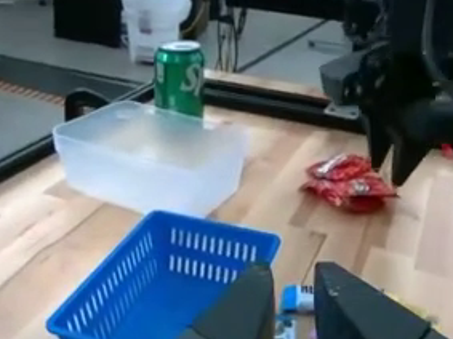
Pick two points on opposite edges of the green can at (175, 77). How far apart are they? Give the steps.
Actual size ~ 5.9 cm
Edge pixels: (156, 77), (202, 78)
Size in the image = sqrt((202 - 156)**2 + (78 - 77)**2) = 46 px
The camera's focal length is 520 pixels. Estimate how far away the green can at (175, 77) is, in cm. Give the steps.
Distance = focal length * actual size / size in the image = 520 * 5.9 / 46 = 66.7 cm
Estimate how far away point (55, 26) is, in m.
4.67
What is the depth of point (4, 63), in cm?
391.5
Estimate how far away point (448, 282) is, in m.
0.46
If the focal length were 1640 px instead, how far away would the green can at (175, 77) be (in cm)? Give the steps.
Distance = focal length * actual size / size in the image = 1640 * 5.9 / 46 = 210.3 cm
